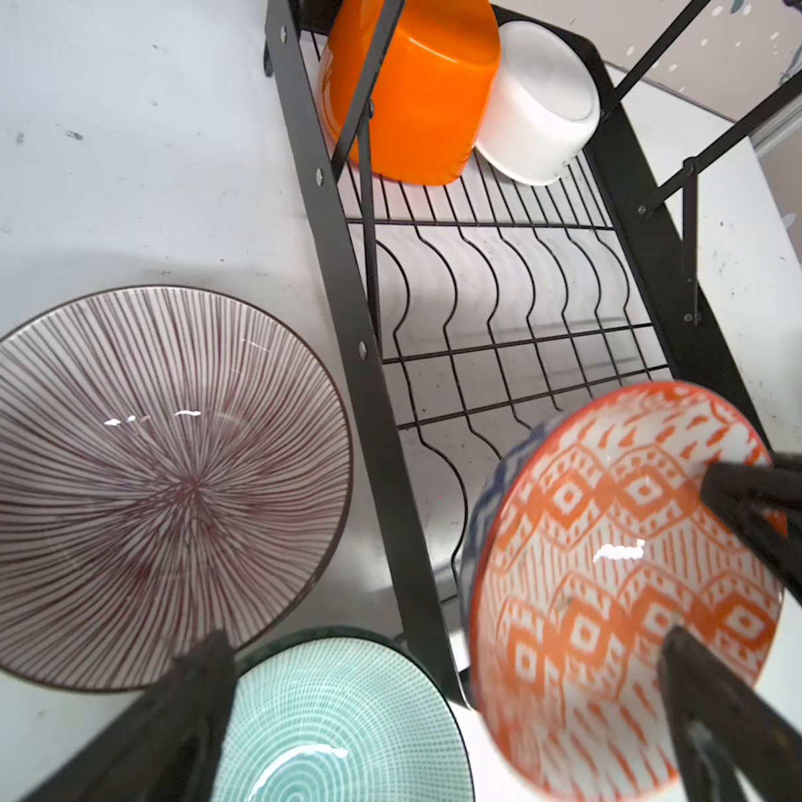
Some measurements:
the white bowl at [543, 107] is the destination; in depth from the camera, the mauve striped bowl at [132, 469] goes farther
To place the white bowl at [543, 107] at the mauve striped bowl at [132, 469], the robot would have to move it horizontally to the left in the image.
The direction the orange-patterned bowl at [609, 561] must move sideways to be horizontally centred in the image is left.
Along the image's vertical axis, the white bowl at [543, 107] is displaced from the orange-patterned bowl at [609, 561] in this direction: up.
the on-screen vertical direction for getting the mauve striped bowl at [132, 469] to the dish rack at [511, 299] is up
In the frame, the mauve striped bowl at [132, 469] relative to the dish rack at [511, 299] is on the left.
